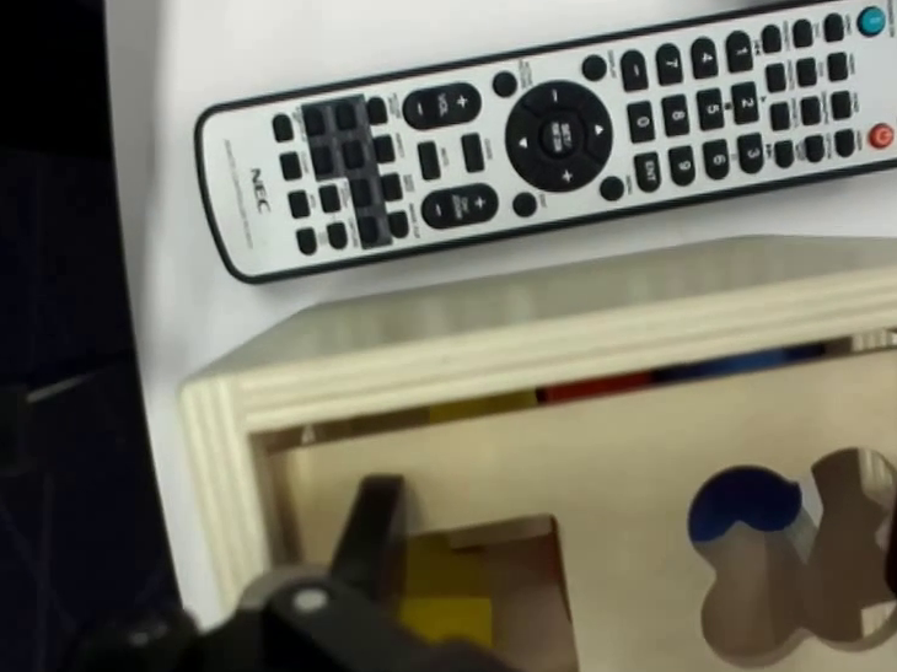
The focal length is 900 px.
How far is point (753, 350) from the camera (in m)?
0.149
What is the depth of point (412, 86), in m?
0.238
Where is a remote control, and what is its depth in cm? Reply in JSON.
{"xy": [417, 161], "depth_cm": 24.1}
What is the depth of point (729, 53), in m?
0.245
